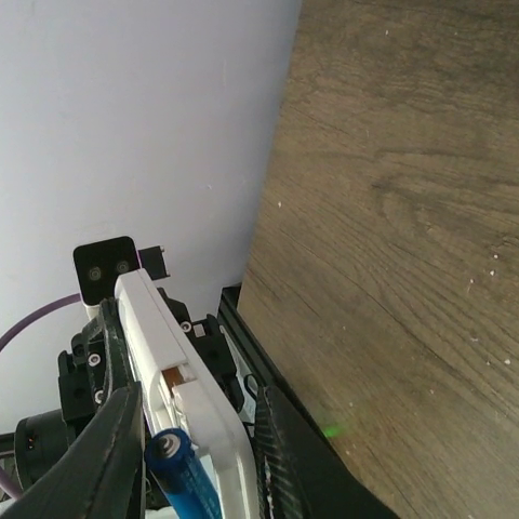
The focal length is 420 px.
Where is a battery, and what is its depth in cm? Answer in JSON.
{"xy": [187, 481], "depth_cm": 9.1}
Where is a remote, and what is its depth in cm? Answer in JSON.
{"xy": [158, 341], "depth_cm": 13.2}
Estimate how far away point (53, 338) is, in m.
0.69
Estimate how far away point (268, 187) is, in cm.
58.3
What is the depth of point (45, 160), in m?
0.54
